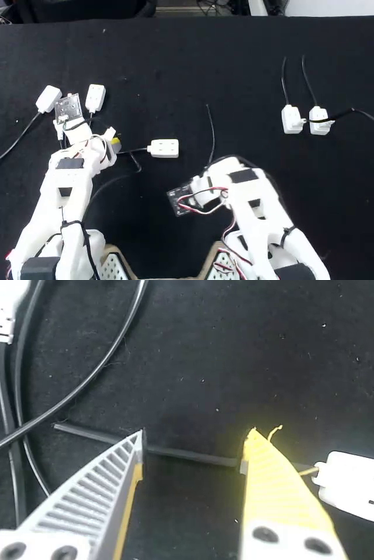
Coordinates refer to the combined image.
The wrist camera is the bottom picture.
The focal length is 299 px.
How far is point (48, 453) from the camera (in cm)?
13.9
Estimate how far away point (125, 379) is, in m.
0.149
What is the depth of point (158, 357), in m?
0.153
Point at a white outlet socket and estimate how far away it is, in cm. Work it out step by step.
Pixel: (360, 484)
Edge pixels: (350, 512), (364, 457)
Apparent span = √((364 - 350)² + (512 - 457)²) = 57 px
Real span ≈ 2.8 cm
Distance = focal length × real span / apparent span = 299 × 2.8 / 57 = 14.7 cm
